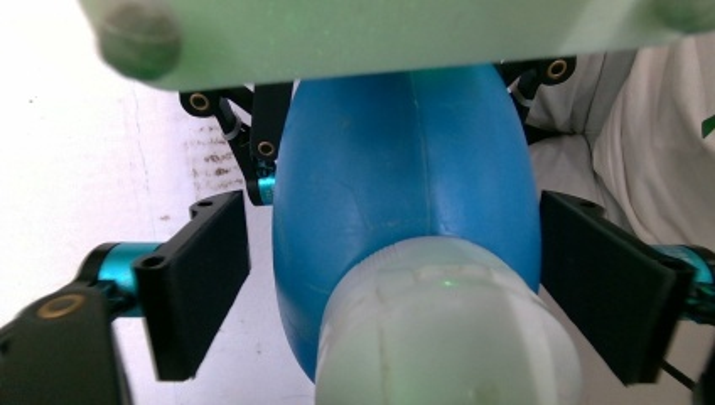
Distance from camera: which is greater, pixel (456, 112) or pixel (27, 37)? Pixel (27, 37)
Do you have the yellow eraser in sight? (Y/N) N
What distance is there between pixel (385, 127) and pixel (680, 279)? Around 5.8 cm
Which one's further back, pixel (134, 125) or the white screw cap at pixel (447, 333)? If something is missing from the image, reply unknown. Pixel (134, 125)
